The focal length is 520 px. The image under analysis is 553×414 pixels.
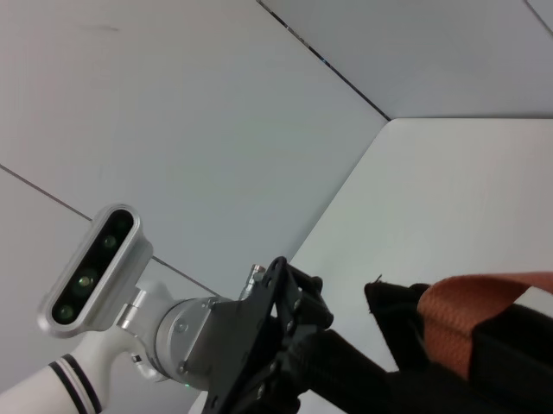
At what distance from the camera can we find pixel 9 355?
75.7 cm

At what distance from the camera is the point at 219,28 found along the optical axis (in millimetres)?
764

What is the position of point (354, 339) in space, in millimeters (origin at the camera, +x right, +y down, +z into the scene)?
(86, 156, 623)

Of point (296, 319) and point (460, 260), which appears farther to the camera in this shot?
point (460, 260)

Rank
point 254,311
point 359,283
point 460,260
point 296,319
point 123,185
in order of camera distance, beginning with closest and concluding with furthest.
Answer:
1. point 296,319
2. point 254,311
3. point 460,260
4. point 359,283
5. point 123,185

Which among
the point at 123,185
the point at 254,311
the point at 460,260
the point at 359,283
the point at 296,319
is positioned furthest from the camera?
the point at 123,185

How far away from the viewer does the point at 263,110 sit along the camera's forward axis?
32.08 inches

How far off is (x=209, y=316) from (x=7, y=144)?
1.653ft

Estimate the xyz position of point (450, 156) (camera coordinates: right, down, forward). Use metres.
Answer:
(0.219, -0.068, 0.685)

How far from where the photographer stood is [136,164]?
764 mm

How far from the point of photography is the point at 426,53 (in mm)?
627

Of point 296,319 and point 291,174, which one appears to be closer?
point 296,319

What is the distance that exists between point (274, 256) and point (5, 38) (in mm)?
495

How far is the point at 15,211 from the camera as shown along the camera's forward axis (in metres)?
0.717

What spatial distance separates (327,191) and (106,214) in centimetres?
56.6

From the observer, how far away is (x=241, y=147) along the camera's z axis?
81.6cm

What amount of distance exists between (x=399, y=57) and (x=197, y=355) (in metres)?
0.491

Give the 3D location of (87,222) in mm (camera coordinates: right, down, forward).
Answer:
(-279, 21, 755)

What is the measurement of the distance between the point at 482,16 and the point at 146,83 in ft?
1.482

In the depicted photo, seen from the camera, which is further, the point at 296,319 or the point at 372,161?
the point at 372,161

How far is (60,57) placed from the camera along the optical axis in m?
0.698

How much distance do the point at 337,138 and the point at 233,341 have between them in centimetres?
62.0

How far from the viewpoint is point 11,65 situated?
68.0cm
